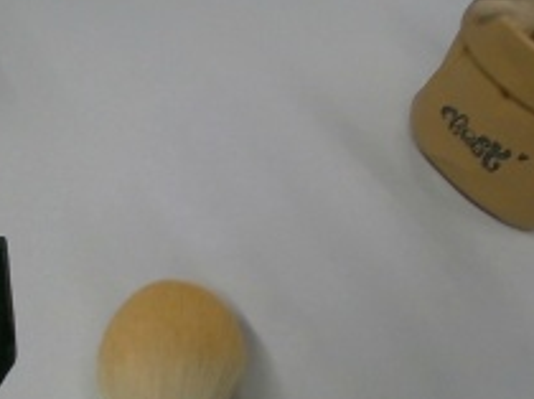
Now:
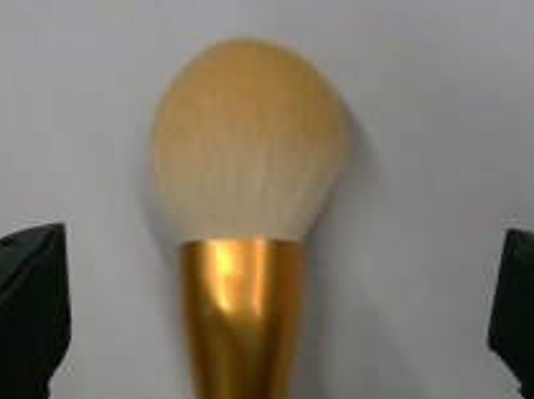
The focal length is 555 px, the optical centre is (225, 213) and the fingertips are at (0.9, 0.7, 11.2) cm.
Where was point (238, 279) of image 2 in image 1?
out of view
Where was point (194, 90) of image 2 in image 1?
[131, 319]
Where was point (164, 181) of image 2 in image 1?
[107, 388]
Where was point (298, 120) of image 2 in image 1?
[205, 339]
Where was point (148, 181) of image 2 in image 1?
[96, 391]
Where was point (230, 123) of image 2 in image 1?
[156, 342]
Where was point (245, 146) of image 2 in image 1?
[167, 359]
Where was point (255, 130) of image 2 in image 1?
[174, 347]
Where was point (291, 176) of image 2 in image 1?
[201, 381]
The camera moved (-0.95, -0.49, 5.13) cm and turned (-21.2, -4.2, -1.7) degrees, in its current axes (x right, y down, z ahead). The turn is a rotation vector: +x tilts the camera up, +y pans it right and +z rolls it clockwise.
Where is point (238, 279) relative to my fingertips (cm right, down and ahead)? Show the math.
Match in image 1: out of view, so can't triangulate
Estimated depth: about 12.0 cm
Right of the camera = (x - centre x) * depth / focal length = (238 - 225) * 12.0 / 555 = 0.3 cm
Down from the camera = (y - centre y) * depth / focal length = (279 - 213) * 12.0 / 555 = 1.4 cm
Offset = (right, down, depth) - fingertips = (0.3, 1.4, 12.0) - (0.9, 0.7, 11.2) = (-0.6, 0.7, 0.8) cm
If I closed now, would that point be between the fingertips? yes
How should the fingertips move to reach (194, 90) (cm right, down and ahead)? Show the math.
Match in image 1: (131, 319)
Lens distortion: small
Without the rotation = (131, 319) rotated by (21.2, 4.2, 1.7) degrees = (173, 109)
Parallax in x = 173 - 194 = -21 px
Pixels from centre = 173 - 225 = -52 px
Depth = (focal length * move right - pixels from centre * move ahead) / parallax = (555 * (-0.95) - (-52) * 5.13) / (-21) = (-527.25 - (-266.76)) / (-21) = -260.49 / (-21) = 12.4 cm
Right of the camera = (x - centre x) * depth / focal length = (194 - 225) * 12.4 / 555 = -0.7 cm
Down from the camera = (y - centre y) * depth / focal length = (90 - 213) * 12.4 / 555 = -2.7 cm
Offset = (right, down, depth) - fingertips = (-0.7, -2.7, 12.4) - (0.9, 0.7, 11.2) = (-1.6, -3.4, 1.2) cm
If I closed now, would that point be between the fingertips? no
